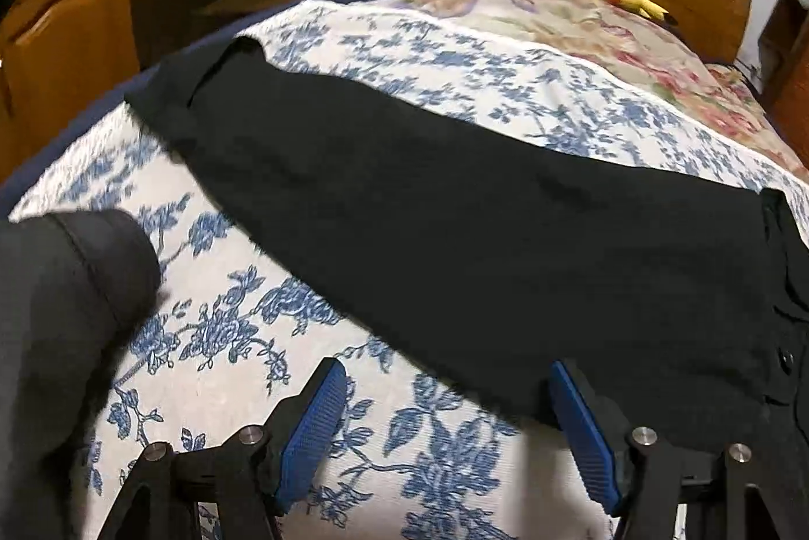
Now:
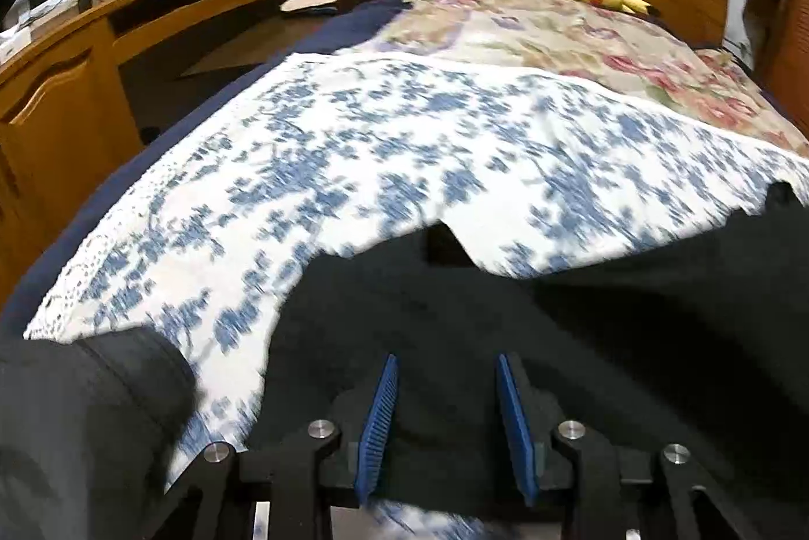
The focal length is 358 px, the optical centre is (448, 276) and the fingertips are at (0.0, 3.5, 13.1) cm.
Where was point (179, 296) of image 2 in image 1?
[158, 200]
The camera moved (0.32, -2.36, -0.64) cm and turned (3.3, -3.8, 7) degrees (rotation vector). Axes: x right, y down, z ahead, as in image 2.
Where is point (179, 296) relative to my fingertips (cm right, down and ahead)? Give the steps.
In image 1: (158, 200)
Lens distortion: too large to triangulate
Depth: about 14.9 cm
Right of the camera: about -14.2 cm
Down from the camera: about 1.1 cm
From the fingertips = (right, down, depth) - fingertips = (-14.2, 1.1, 14.9) - (0.0, 3.5, 13.1) = (-14.2, -2.4, 1.8) cm
Between the fingers? no
